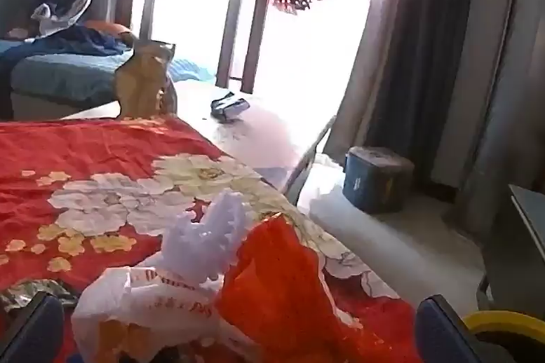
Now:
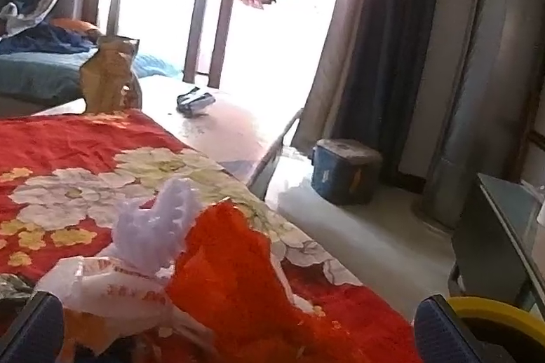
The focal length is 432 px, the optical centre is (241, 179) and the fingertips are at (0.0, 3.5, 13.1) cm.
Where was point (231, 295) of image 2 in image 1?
[278, 309]
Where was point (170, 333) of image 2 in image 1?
[211, 344]
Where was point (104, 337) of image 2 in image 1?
[149, 347]
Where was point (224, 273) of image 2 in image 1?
[273, 287]
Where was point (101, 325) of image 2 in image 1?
[146, 336]
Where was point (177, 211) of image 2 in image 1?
[228, 226]
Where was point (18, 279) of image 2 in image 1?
[58, 285]
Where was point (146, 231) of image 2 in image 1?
[198, 245]
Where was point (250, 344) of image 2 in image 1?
[295, 357]
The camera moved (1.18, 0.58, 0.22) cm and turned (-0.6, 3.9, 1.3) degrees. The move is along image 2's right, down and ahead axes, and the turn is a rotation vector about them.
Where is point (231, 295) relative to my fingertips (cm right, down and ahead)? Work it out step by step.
Same point in image 1: (278, 309)
Lens distortion: too large to triangulate
Depth ≈ 22.0 cm
Right of the camera = (x - centre x) × depth / focal length = (231 - 241) × 22.0 / 432 = -0.5 cm
Down from the camera = (y - centre y) × depth / focal length = (295 - 179) × 22.0 / 432 = 5.9 cm
Offset = (right, down, depth) - fingertips = (-0.5, 5.9, 22.0) - (0.0, 3.5, 13.1) = (-0.5, 2.4, 8.9) cm
Is that point where the fingertips would close? no
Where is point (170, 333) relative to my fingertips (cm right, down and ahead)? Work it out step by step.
Same point in image 1: (211, 344)
Lens distortion: too large to triangulate
Depth ≈ 25.9 cm
Right of the camera ≈ -4.5 cm
Down from the camera ≈ 9.8 cm
Offset = (right, down, depth) - fingertips = (-4.5, 9.8, 25.9) - (0.0, 3.5, 13.1) = (-4.5, 6.3, 12.8) cm
Is that point where the fingertips would close? no
